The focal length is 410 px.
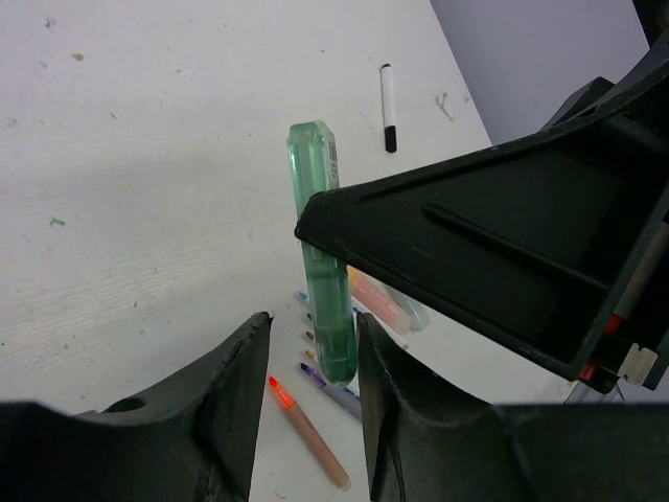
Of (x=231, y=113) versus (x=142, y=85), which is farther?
(x=231, y=113)

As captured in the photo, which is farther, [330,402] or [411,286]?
[330,402]

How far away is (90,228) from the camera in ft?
0.86

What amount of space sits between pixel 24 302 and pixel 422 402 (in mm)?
250

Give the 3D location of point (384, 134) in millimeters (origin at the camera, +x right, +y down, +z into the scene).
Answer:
(50, -139, 474)

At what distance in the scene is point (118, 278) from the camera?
0.26 m

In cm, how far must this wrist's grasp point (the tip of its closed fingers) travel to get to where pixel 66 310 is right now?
18.2

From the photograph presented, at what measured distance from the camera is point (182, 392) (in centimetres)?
8.0

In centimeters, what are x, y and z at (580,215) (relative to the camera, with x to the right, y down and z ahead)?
(6.3, -1.0, 10.6)

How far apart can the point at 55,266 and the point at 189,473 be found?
9.36 inches

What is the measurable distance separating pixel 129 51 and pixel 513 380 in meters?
0.52

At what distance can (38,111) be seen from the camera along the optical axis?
0.26 meters

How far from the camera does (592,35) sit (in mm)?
554

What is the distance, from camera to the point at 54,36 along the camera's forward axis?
0.28 m

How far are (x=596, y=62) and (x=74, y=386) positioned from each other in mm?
693

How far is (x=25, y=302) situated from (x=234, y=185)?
16.3cm

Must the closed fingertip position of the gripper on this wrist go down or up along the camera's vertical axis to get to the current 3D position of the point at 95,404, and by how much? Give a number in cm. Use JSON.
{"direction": "down", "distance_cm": 6.4}

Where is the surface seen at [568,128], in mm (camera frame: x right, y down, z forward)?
(57, -32, 102)

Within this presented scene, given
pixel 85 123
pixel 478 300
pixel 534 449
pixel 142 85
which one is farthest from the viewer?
pixel 142 85

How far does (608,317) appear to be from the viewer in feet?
0.32

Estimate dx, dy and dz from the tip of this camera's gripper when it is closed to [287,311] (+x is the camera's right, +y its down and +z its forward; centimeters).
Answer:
(-3.5, 2.2, 18.3)

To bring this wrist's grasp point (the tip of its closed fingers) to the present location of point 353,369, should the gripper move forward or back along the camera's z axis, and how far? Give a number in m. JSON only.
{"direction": "back", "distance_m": 0.018}

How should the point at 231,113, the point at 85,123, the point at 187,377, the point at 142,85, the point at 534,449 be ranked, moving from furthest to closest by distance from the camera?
the point at 231,113 > the point at 142,85 > the point at 85,123 > the point at 187,377 > the point at 534,449

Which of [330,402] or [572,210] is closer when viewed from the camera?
[572,210]

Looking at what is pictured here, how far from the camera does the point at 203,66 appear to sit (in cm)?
34.9

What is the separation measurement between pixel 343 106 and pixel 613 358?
0.40 m

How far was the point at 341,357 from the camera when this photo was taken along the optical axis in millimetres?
126
